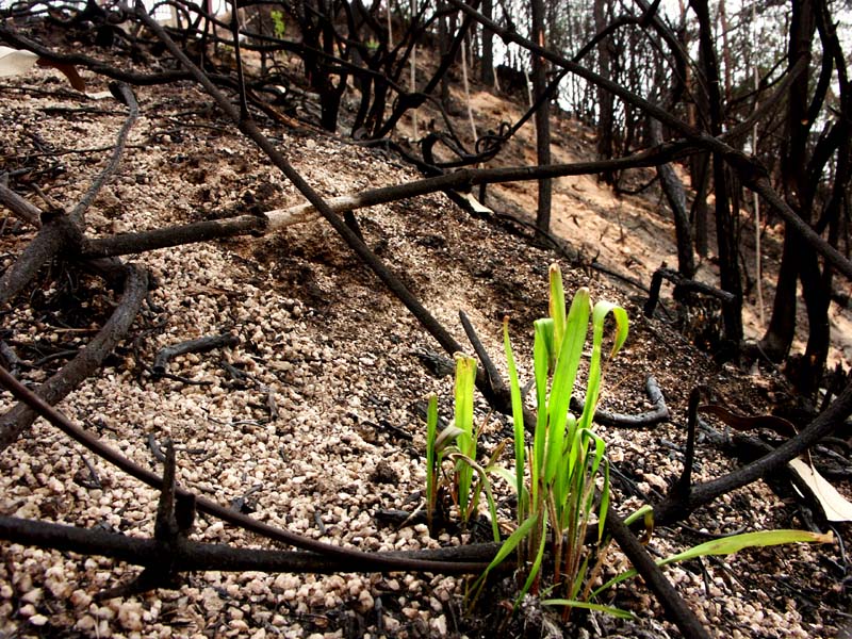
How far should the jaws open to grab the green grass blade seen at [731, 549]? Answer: Best guess: 12 mm.
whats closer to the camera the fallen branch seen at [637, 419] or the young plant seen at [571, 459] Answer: the young plant
